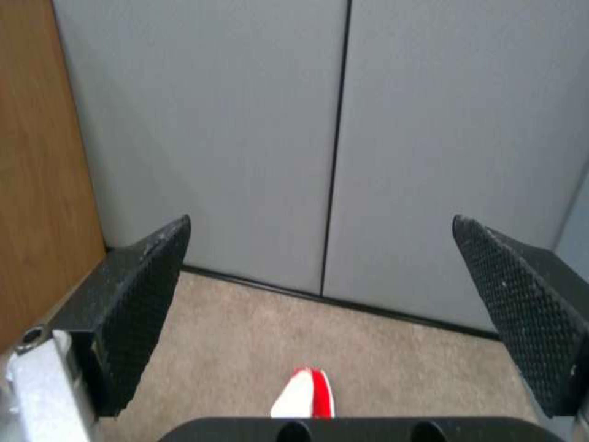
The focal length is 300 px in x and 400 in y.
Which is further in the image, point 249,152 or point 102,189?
point 102,189

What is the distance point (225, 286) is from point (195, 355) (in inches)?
6.38

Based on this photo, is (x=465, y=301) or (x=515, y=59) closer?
(x=515, y=59)

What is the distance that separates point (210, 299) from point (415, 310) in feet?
1.429

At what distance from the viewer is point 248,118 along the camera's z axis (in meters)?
0.537

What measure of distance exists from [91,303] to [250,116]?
0.485m

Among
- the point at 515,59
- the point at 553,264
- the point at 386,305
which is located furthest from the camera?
the point at 386,305

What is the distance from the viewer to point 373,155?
0.506 m

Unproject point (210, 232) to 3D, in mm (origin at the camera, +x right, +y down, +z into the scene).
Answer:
(-187, 22, 661)

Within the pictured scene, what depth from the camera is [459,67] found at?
0.426 metres

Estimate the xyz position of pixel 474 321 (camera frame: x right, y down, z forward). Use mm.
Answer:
(355, 151, 581)

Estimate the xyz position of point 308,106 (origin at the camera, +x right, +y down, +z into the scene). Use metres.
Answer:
(0.024, -0.144, 0.503)

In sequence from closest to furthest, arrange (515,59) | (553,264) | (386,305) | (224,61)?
(553,264), (515,59), (224,61), (386,305)

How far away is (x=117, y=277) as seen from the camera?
0.085 m

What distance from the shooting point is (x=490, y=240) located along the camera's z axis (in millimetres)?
96

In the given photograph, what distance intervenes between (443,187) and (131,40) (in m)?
0.584

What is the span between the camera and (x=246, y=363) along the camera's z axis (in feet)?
1.777

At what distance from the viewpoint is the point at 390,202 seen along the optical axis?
530 millimetres

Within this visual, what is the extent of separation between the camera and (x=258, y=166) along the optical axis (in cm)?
56.9

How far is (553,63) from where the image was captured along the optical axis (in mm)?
397

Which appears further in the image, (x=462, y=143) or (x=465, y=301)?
(x=465, y=301)

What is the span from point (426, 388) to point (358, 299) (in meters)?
0.177

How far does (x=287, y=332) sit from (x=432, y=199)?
0.332 meters
